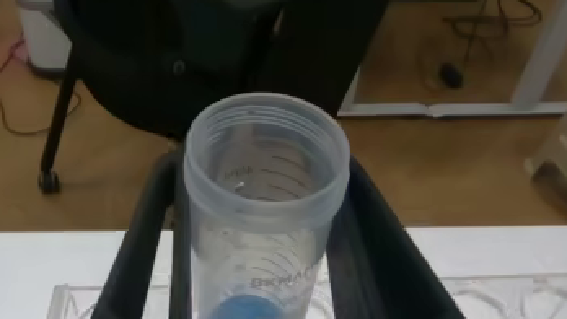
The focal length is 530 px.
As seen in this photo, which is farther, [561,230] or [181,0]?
[181,0]

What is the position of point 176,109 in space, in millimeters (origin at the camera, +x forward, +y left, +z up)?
(864, 178, 83)

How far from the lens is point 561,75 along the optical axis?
2042 millimetres

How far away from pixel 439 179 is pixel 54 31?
127.6 cm

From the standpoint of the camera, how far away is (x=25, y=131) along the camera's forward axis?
151.5 centimetres

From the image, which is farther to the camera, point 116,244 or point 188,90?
point 188,90

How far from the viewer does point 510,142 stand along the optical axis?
1.685 metres

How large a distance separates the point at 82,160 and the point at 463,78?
130.6 centimetres

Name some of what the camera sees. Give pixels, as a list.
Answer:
- tube [253,267]

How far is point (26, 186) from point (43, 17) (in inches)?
24.35

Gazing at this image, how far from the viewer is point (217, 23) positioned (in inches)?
41.14

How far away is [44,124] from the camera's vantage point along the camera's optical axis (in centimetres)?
154.6

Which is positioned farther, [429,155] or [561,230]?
[429,155]

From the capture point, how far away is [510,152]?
5.409ft

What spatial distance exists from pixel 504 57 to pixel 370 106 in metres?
0.709

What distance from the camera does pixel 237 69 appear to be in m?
0.830

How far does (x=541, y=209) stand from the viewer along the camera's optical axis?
1.468m

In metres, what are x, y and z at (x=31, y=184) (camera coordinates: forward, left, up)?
(1.339, 0.677, -0.067)
